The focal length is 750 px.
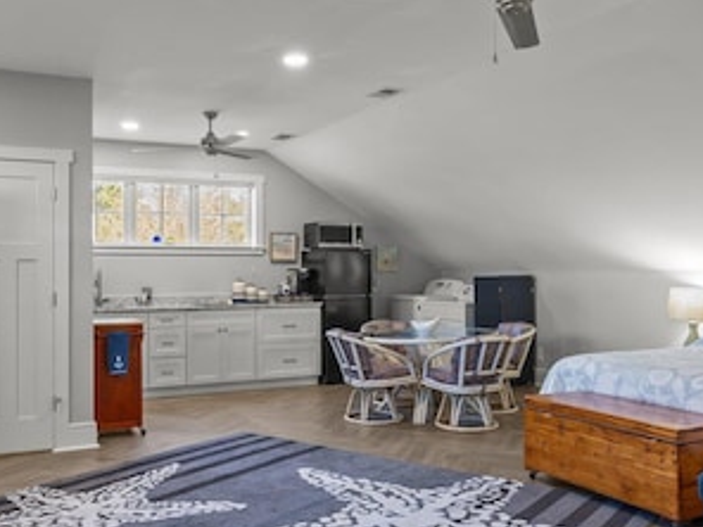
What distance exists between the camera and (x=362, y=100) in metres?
6.28

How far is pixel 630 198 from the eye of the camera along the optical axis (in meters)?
6.32

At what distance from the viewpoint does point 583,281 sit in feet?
25.9

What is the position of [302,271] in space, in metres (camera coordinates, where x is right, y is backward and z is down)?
(-0.58, -8.68, 0.10)

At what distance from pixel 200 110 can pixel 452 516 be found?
4.14 m

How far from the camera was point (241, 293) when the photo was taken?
8.20 m

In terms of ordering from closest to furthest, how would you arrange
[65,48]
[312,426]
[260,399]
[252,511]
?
[252,511]
[65,48]
[312,426]
[260,399]

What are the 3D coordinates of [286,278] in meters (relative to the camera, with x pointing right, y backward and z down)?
(-0.78, -8.76, 0.18)

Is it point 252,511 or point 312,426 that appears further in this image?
point 312,426

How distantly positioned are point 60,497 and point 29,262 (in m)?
1.77

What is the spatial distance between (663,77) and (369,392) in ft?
10.8

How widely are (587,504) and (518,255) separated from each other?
441 cm

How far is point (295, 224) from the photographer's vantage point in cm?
891

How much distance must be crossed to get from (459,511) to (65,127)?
3.70m

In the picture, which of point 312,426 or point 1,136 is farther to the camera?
point 312,426

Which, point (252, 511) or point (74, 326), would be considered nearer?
point (252, 511)

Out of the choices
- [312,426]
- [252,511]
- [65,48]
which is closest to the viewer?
[252,511]

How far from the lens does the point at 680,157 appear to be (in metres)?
5.56

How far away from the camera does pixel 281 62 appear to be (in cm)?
514

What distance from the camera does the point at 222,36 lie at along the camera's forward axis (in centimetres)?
454

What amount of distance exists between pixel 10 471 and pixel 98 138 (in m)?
3.99

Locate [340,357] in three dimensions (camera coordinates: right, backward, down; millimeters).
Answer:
(-102, -6287, 784)

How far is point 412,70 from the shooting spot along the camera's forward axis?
17.6 feet
